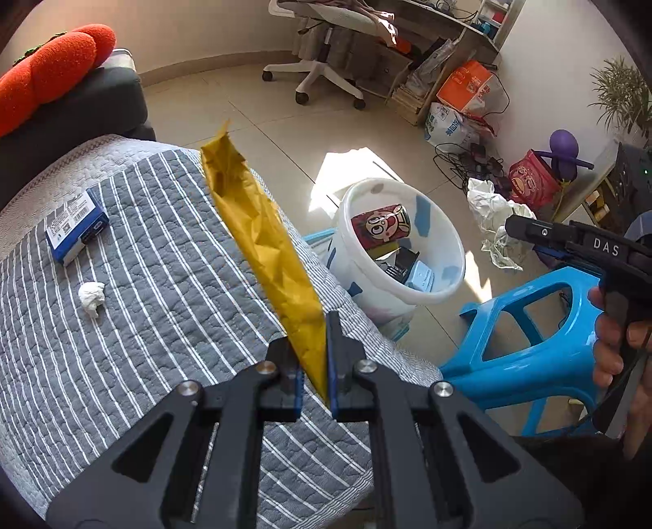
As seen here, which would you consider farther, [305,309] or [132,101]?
[132,101]

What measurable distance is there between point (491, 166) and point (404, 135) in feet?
1.661

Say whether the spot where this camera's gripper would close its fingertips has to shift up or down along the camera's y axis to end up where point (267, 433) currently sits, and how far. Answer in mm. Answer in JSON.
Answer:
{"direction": "down", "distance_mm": 126}

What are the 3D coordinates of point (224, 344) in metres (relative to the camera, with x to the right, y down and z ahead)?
(-0.085, 0.084, 0.218)

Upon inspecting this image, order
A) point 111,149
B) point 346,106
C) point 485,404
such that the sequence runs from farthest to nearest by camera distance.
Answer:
point 346,106 > point 485,404 > point 111,149

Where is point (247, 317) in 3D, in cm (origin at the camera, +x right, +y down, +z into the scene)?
(-6.6, 6.0, 23.6)

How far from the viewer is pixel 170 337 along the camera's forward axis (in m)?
0.205

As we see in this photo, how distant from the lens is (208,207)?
0.284 m

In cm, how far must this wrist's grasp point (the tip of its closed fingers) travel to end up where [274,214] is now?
6.6

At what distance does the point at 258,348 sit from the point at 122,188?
0.278m

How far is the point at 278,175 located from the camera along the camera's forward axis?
2.397 ft

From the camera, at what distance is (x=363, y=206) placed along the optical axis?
1.165 feet

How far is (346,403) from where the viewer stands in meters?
0.063

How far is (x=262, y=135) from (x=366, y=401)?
0.921 meters

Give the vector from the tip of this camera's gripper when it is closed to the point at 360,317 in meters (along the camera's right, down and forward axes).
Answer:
(0.049, 0.031, 0.133)

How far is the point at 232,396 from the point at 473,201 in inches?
9.33

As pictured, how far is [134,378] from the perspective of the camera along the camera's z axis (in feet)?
0.566

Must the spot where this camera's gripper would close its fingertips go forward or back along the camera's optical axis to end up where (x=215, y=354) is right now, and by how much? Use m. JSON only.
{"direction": "forward", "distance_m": 0.080}

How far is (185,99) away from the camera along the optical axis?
2.865ft

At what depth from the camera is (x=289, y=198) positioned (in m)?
0.692

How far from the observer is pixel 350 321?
257 mm

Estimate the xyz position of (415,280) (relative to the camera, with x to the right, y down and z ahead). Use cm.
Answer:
(14.0, 3.4, 32.8)

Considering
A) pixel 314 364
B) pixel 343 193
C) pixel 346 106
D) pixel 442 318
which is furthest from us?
pixel 346 106

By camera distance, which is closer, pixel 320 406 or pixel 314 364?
pixel 314 364

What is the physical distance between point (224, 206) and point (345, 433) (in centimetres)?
22.7

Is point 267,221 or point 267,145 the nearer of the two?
point 267,221

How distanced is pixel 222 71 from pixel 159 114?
1.917 feet
